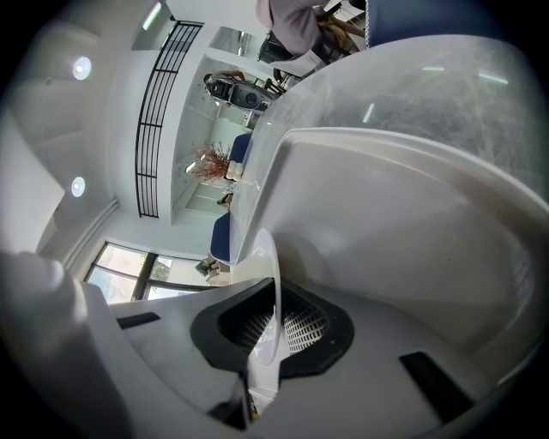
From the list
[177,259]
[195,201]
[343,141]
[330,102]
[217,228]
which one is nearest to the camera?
[343,141]

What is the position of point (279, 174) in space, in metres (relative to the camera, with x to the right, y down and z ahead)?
(0.003, -0.065, 0.196)

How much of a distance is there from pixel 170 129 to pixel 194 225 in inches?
129.58

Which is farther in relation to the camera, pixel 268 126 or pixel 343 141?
pixel 268 126

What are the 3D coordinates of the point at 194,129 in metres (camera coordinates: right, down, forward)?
(-2.791, -2.948, 3.461)

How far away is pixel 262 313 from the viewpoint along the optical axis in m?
0.09

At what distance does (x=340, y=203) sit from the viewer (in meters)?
0.09

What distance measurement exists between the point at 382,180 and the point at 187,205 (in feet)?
20.12

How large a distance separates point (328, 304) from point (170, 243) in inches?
196.35

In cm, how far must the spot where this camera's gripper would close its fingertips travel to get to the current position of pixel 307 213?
7.0

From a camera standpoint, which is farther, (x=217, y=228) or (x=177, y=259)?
(x=177, y=259)

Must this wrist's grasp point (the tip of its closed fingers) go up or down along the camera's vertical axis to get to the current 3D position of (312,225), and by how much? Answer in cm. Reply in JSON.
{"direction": "up", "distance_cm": 4.5}

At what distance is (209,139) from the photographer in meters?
4.87

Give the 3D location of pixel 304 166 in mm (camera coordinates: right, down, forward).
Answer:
(32, -57, 143)

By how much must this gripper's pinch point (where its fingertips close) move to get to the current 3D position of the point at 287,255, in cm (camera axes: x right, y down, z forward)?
(1.9, -0.8, 3.6)

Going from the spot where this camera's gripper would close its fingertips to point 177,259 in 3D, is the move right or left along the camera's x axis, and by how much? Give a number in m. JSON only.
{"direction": "left", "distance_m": 3.139}

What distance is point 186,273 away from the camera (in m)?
3.24

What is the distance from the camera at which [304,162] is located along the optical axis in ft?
0.48

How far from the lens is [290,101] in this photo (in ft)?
0.86

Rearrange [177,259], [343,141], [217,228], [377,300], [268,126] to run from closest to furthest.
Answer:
[377,300], [343,141], [268,126], [217,228], [177,259]

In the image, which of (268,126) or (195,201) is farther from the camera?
(195,201)

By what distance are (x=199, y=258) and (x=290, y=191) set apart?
4608mm

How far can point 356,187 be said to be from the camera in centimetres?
8.3

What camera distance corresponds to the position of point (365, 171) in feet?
0.25

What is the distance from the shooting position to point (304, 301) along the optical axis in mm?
70

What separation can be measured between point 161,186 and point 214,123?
11.213ft

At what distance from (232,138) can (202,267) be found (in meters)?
5.32
